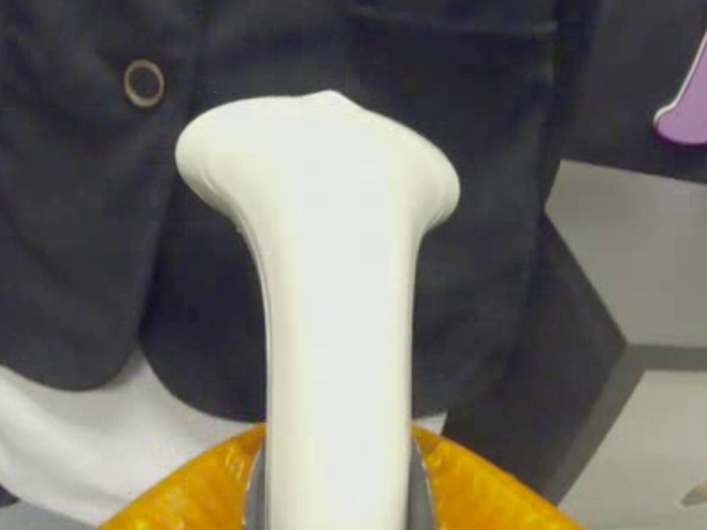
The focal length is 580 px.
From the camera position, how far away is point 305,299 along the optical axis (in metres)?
0.130

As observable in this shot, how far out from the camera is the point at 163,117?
0.249 meters

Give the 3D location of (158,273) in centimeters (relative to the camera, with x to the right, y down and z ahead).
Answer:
(-9.9, 0.6, 28.2)

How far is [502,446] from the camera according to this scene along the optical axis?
33.3cm

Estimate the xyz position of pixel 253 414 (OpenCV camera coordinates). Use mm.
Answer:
(-54, 95, 305)

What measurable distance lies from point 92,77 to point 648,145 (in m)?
0.783

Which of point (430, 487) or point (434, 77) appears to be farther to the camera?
point (434, 77)

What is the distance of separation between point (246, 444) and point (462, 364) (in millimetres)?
209

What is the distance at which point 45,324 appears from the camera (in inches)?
11.24

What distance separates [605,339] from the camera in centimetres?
23.7

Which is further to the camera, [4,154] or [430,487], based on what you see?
[4,154]

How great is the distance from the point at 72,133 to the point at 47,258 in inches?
3.06

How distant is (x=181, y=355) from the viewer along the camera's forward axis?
0.975 ft

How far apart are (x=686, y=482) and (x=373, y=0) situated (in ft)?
1.124

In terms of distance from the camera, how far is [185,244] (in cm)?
27.7

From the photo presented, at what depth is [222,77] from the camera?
24.5 centimetres
